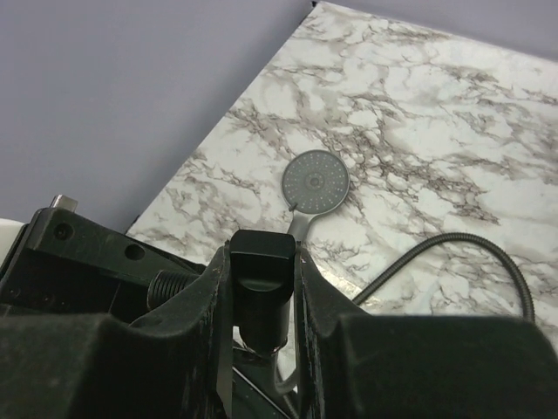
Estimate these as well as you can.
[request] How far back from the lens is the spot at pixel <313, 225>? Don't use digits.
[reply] twenty-three inches
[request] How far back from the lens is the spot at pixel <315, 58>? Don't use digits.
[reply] twenty-nine inches
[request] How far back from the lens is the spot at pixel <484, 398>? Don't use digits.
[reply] one inch
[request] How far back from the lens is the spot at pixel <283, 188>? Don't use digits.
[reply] twenty-three inches
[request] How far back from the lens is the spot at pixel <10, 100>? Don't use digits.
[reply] seventeen inches
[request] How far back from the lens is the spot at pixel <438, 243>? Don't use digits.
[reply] twenty-one inches
